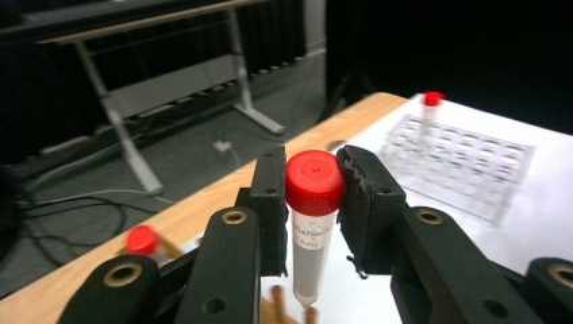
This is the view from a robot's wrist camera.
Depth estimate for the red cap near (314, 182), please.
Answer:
Around 8.5 centimeters.
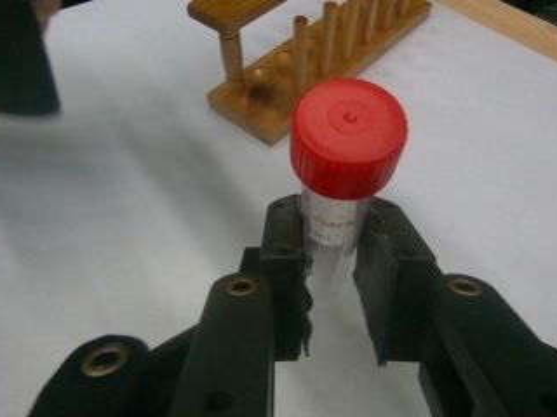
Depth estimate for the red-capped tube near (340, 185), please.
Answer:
Around 6.2 centimeters.
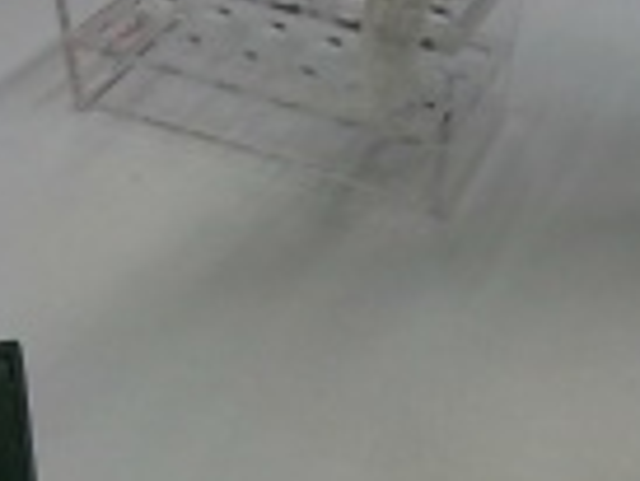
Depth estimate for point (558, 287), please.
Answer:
Around 34.6 centimeters.
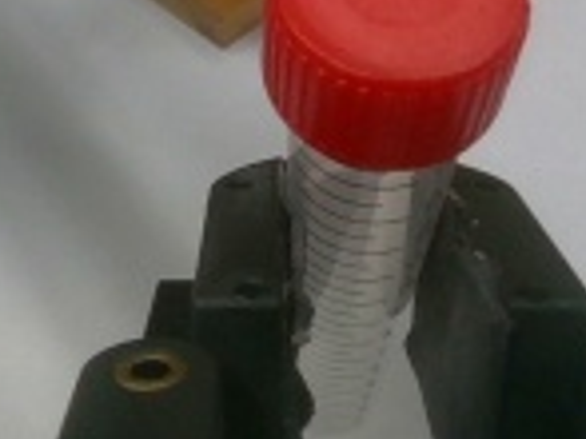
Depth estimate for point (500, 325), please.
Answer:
Around 7.4 centimeters.
